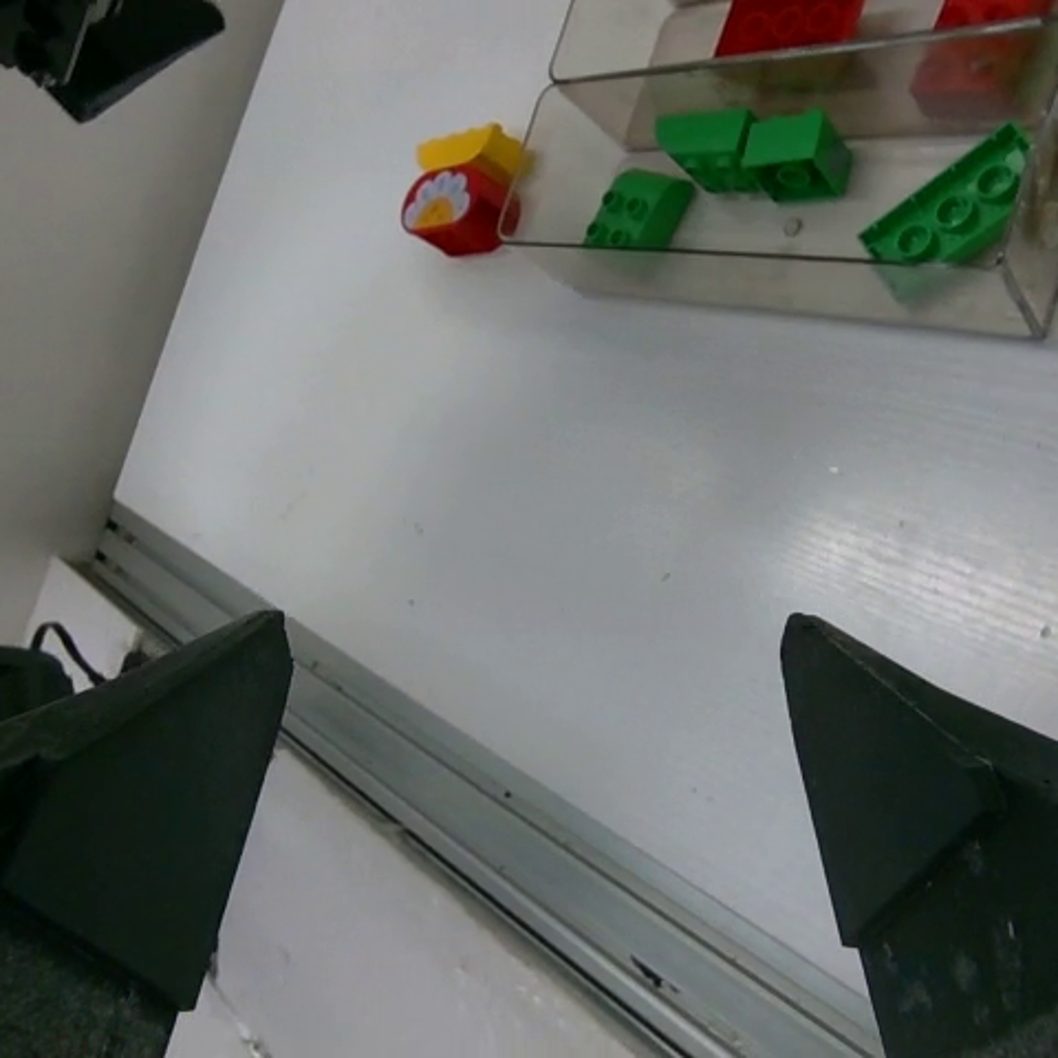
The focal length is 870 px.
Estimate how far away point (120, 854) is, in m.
0.094
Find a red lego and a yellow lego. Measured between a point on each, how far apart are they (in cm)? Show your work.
Red lego: pixel (455, 208), depth ≈ 46.2 cm
Yellow lego: pixel (486, 148), depth ≈ 46.1 cm
Gap in the image plane ≈ 3.6 cm
Depth gap = 46.2 - 46.1 = 0.1 cm
Total distance = √(gap in the image plane² + depth gap²) = √(3.6² + 0.1²) = 3.6 cm
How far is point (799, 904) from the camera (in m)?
0.307
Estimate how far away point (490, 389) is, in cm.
46.3
